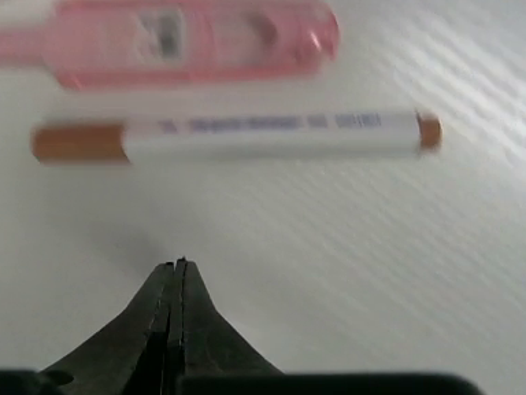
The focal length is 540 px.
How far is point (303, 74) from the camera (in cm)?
16.2
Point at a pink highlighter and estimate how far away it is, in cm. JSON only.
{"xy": [100, 41], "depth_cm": 15.8}
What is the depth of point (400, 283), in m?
0.17
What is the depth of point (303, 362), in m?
0.18
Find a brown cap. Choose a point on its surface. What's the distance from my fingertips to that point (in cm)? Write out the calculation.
Where the fingertips would meet: at (176, 274), depth ≈ 14.9 cm
Brown cap: at (60, 144), depth ≈ 17.0 cm
Ahead = object depth - fingertip depth = 17.0 - 14.9 = 2.1 cm
Right of the fingertips ≈ -3.7 cm
Down from the fingertips ≈ -3.8 cm
Distance = √(ahead² + right² + down²) = √(2.1² + (-3.7)² + (-3.8)²) = 5.7 cm
